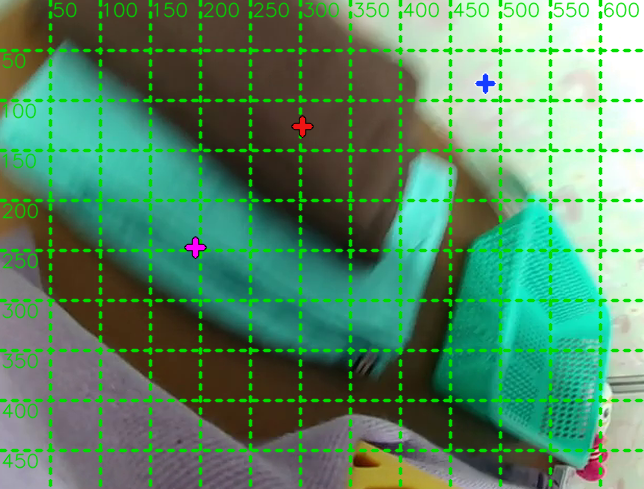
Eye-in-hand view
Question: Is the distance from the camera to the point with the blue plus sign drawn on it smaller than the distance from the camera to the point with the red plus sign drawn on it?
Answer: No

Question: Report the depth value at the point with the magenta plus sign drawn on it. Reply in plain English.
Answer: Looks like 292 mm.

